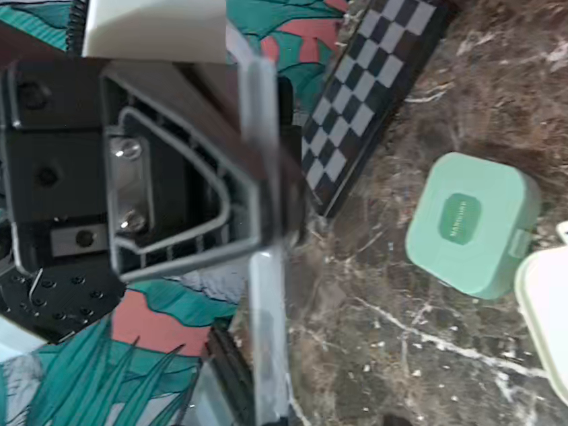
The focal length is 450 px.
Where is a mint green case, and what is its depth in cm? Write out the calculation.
Pixel: (479, 205)
Edges: (451, 286), (497, 163)
Size in the image = √((497 - 451)² + (286 - 163)²) = 131 px
Actual size ≈ 10.4 cm
Distance = focal length · actual size / size in the image = 450 · 10.4 / 131 = 35.7 cm
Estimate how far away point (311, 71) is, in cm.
78.5
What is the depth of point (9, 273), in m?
0.227
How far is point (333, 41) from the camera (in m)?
0.795
